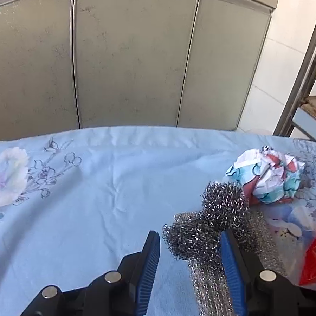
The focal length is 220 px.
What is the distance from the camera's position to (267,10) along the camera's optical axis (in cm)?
66.9

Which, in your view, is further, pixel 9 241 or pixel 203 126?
pixel 203 126

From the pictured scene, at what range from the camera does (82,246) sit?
0.520 feet

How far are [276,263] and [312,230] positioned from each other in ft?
0.241

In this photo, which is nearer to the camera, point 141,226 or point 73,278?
point 73,278

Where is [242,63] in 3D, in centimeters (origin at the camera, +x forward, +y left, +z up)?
(82.6, -34.8, 42.1)

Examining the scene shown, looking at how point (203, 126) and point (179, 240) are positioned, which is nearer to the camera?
point (179, 240)

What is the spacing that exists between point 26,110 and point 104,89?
26.6 centimetres

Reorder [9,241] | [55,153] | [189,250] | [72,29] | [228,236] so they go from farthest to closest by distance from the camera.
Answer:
[72,29]
[55,153]
[9,241]
[189,250]
[228,236]

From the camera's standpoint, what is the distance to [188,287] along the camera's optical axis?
13.7 cm

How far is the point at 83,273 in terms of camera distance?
0.141 meters

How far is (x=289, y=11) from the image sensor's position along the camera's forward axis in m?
0.612

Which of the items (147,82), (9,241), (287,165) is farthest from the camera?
(147,82)

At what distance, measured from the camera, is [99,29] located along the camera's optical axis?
21.24 inches

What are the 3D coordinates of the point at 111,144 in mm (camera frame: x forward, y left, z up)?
(237, 52, 15)

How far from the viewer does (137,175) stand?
217mm

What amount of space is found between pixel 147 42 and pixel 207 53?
243 millimetres

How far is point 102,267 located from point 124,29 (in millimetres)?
637

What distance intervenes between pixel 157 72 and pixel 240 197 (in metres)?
0.657

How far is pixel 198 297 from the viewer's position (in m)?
0.128

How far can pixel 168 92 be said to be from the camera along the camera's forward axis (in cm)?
78.9

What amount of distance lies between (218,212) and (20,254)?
166mm

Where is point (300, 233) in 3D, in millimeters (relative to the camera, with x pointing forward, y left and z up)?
(173, -141, -74)
